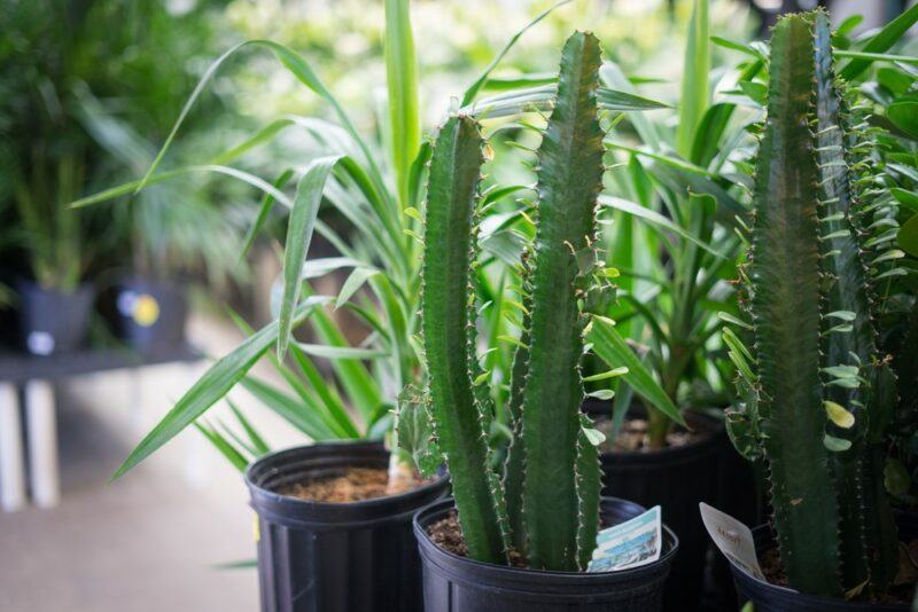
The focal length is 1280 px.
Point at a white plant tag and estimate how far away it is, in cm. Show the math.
Location: (732, 539)
Edge pixels: (701, 502), (767, 581)
Size in pixels = √((767 − 701)² + (581 − 502)²) = 103 px
Real size ≈ 8.0 cm
Depth = focal length × real size ÷ size in pixels = 1280 × 8.0 ÷ 103 = 99.4 cm
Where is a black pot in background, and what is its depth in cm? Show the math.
Location: (53, 318)
Edge pixels: (20, 322), (91, 313)
Size in pixels = √((91 − 20)² + (322 − 313)²) = 72 px
Real size ≈ 15.1 cm
Depth = focal length × real size ÷ size in pixels = 1280 × 15.1 ÷ 72 = 268.4 cm
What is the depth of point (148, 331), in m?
2.82
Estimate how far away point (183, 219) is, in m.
2.60
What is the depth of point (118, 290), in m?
2.94
